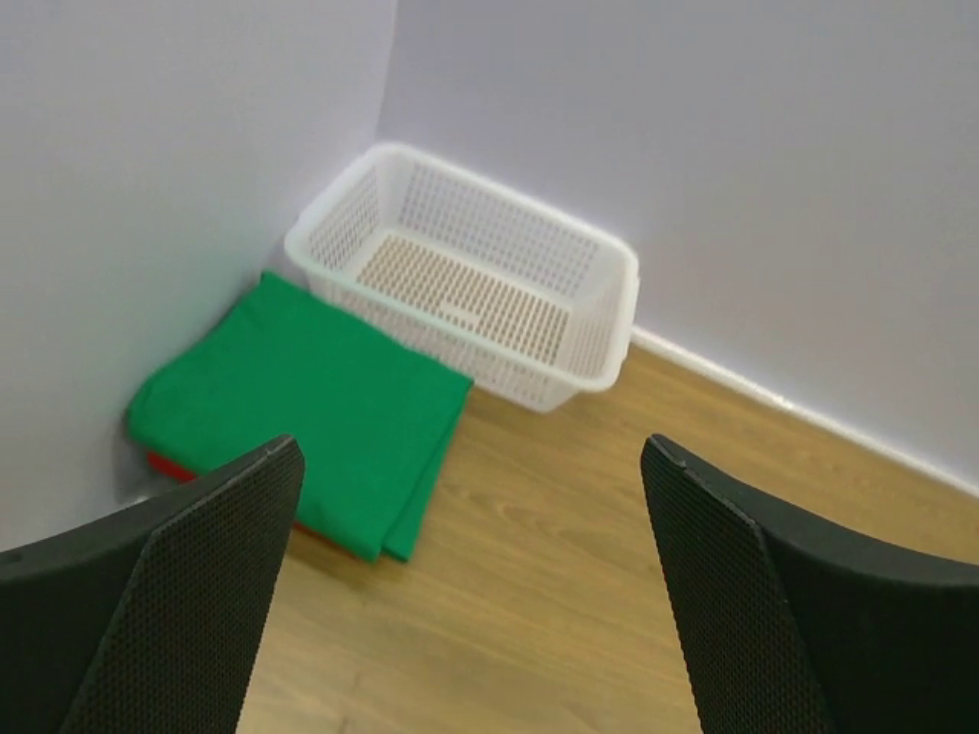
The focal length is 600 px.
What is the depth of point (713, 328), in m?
0.78
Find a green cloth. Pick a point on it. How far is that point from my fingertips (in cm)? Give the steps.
Where the fingertips would meet: at (467, 450), depth ≈ 14.9 cm
Green cloth: at (294, 366), depth ≈ 53.0 cm
Forward = object depth - fingertip depth = 53.0 - 14.9 = 38.1 cm
Right of the fingertips ≈ -17.0 cm
Down from the fingertips ≈ -2.6 cm
Distance = sqrt(forward^2 + right^2 + down^2) = sqrt(38.1^2 + (-17.0)^2 + (-2.6)^2) = 41.8 cm
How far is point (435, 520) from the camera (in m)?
0.55
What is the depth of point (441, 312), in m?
0.71
